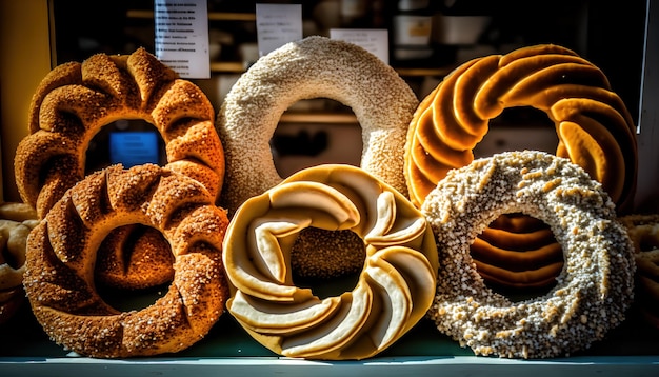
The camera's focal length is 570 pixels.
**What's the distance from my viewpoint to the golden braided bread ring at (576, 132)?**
506 millimeters.

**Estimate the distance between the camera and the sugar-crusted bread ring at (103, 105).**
536 millimeters.

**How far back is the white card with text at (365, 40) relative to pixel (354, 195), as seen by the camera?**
141 millimeters.

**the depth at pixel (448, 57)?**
624 millimeters.

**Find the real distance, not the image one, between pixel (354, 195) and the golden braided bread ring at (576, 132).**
208 millimeters.

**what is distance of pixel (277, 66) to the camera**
554 millimeters.

